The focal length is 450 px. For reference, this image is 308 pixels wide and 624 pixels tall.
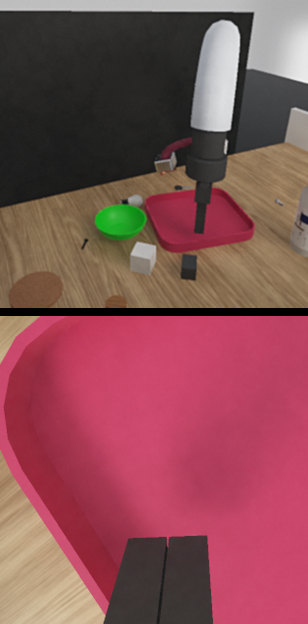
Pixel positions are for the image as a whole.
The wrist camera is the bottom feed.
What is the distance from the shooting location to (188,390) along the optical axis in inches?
5.63

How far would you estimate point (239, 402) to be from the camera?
0.142 meters

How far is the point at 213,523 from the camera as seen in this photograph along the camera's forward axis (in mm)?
157

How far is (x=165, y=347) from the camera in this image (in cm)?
14.0

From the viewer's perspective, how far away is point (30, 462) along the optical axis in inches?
5.72

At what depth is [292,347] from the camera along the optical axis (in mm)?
134

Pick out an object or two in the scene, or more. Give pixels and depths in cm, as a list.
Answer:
- tray (292, 442): 14.4 cm

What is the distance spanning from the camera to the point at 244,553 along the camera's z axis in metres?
0.159
